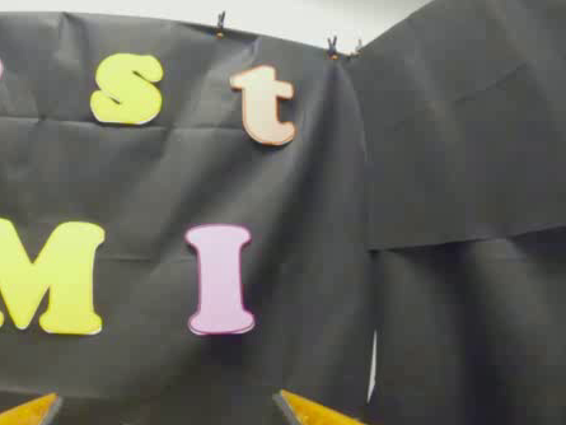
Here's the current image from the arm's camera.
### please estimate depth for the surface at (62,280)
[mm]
~862 mm

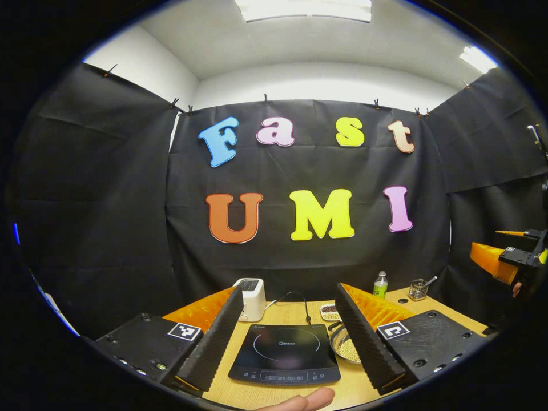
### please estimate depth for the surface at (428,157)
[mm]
~944 mm

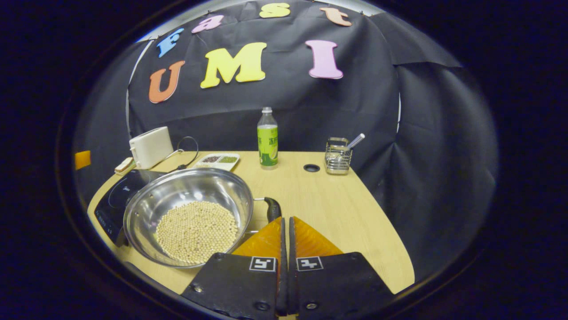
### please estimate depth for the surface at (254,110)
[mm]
~646 mm

